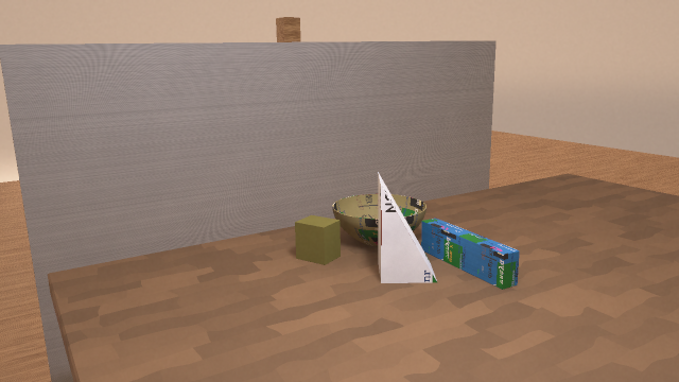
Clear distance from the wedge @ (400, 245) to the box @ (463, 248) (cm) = 1.4
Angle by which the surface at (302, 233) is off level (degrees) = 90
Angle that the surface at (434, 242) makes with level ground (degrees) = 90
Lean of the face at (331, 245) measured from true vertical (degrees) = 0
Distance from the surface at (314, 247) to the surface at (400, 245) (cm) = 12.6
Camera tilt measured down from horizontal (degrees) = 14
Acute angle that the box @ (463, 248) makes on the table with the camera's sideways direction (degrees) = 61
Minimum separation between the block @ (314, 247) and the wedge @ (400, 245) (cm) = 5.2
